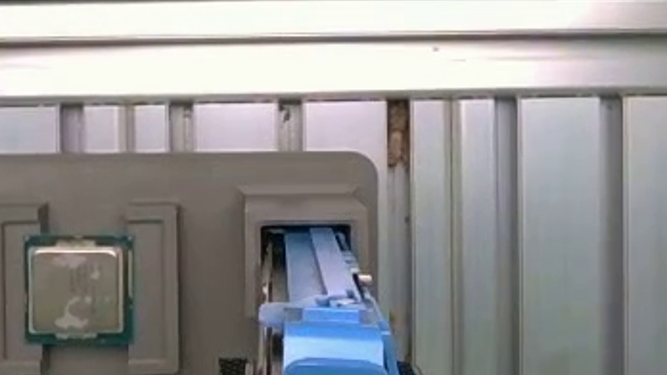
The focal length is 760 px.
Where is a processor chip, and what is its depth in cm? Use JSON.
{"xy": [79, 276], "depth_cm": 25.6}
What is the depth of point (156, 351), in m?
0.261
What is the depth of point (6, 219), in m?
0.259
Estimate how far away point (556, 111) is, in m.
0.283
